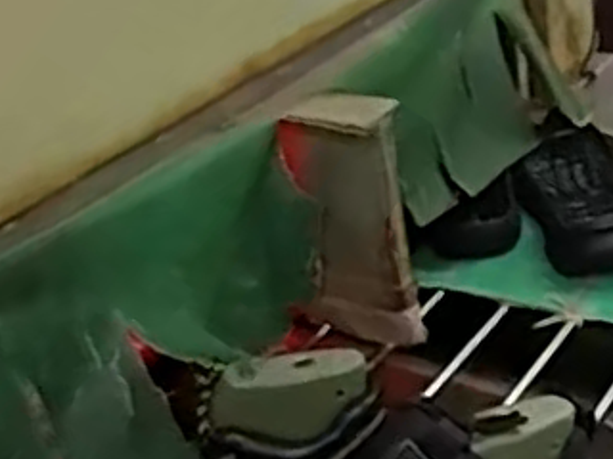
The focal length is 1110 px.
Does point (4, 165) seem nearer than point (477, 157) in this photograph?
Yes

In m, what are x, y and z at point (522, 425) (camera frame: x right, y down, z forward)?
(0.136, 0.124, 0.699)

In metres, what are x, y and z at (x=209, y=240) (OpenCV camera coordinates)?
(-0.073, 0.008, 0.846)

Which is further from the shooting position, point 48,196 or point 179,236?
point 179,236

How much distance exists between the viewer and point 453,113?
3.630 ft

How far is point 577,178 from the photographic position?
1.149 m

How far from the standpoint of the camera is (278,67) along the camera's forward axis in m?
0.912

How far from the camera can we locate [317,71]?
3.121 ft

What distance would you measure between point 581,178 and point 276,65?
1.327 feet

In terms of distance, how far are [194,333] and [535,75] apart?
0.556 meters

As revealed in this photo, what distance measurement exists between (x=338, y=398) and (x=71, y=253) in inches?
8.35

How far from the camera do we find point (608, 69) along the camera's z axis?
1.363 m

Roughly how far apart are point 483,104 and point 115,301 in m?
0.492

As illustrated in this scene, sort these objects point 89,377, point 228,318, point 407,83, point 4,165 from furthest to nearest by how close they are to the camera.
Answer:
1. point 407,83
2. point 228,318
3. point 89,377
4. point 4,165

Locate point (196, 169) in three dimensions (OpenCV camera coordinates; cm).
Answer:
(-8.2, -4.6, 83.8)

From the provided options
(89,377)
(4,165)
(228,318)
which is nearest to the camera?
(4,165)

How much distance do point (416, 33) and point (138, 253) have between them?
39.2cm

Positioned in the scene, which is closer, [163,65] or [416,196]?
[163,65]

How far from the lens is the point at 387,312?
93.8 centimetres

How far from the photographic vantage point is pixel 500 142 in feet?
3.796

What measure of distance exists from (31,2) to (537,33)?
2.267ft

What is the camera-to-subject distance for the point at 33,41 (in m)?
0.698

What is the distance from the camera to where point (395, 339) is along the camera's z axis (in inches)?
37.44
